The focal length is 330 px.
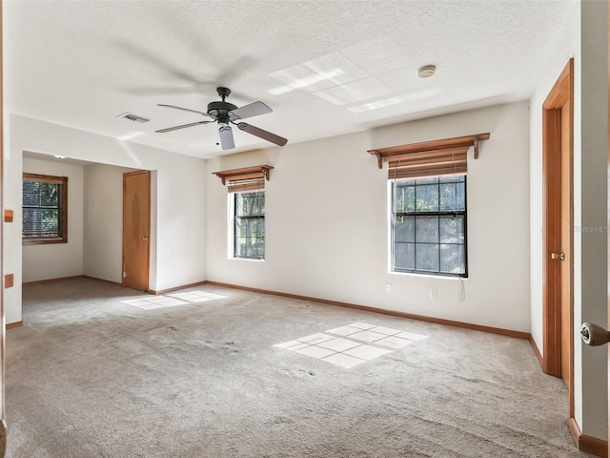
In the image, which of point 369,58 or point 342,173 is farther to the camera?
point 342,173

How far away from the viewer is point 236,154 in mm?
6180

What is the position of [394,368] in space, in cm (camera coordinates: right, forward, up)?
(76, 279, -119)

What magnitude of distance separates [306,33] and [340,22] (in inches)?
10.2

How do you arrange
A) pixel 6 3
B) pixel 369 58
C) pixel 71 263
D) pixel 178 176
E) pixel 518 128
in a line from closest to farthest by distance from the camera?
pixel 6 3 → pixel 369 58 → pixel 518 128 → pixel 178 176 → pixel 71 263

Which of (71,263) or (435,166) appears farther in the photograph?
(71,263)

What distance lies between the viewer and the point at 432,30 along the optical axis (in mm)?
2287

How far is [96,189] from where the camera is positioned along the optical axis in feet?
23.5

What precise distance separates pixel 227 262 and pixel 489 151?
470cm

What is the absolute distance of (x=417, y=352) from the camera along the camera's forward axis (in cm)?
313

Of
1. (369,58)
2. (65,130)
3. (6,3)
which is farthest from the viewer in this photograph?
(65,130)

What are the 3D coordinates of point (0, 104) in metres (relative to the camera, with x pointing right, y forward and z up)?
(-0.64, 0.69, 0.26)

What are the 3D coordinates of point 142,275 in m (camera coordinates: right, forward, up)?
(-2.96, 5.94, -0.84)

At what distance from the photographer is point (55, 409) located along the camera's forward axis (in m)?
2.17

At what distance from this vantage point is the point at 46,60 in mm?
2670

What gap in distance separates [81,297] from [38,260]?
2.16m

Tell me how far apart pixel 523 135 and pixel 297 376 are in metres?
3.39

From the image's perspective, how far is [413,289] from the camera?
4199mm

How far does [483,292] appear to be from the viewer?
12.3ft

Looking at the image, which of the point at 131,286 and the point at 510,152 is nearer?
the point at 510,152

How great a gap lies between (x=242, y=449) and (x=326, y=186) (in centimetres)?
375

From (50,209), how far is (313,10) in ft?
24.5

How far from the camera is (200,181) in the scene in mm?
6527
